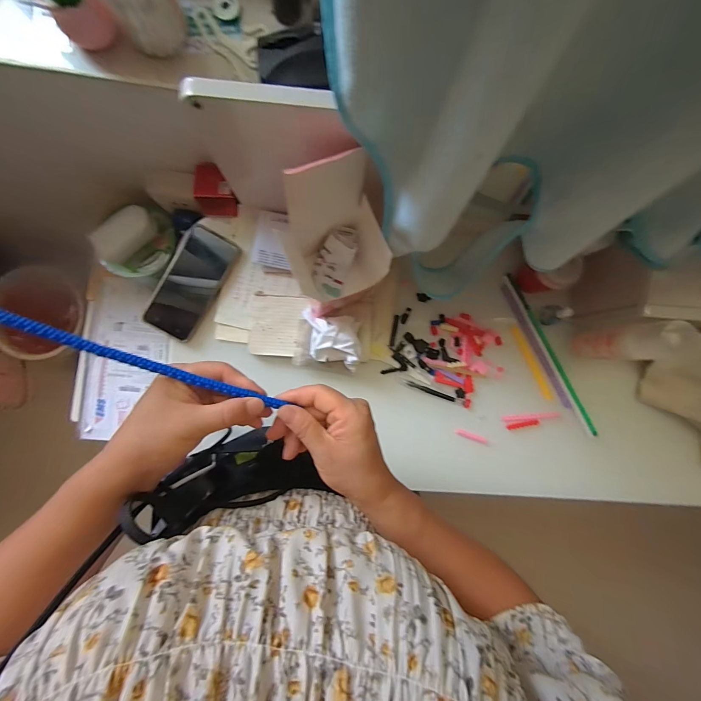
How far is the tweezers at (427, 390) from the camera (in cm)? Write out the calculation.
Edge pixels: (405, 381), (456, 401)
Real size parallel to the image plane ≈ 8.4 cm
Size in the image = √((456 - 405)² + (401 - 381)²) = 55 px
Focal length ≈ 320 px
Depth = focal length × real size / size in the image = 320 × 8.4 / 55 = 48.9 cm
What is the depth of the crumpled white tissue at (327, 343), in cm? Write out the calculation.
Edge pixels: (298, 334), (360, 344)
Real size parallel to the image plane ≈ 9.0 cm
Size in the image = √((360 - 298)² + (344 - 334)²) = 63 px
Depth = focal length × real size / size in the image = 320 × 9.0 / 63 = 45.7 cm
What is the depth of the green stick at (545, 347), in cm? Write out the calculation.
Edge pixels: (505, 276), (591, 435)
Real size parallel to the image plane ≈ 28.0 cm
Size in the image = √((591 - 505)² + (435 - 276)²) = 181 px
Depth = focal length × real size / size in the image = 320 × 28.0 / 181 = 49.5 cm
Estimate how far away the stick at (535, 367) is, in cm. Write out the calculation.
Edge pixels: (513, 324), (552, 401)
Real size parallel to the image plane ≈ 13.3 cm
Size in the image = √((552 - 513)² + (401 - 324)²) = 86 px
Depth = focal length × real size / size in the image = 320 × 13.3 / 86 = 49.5 cm
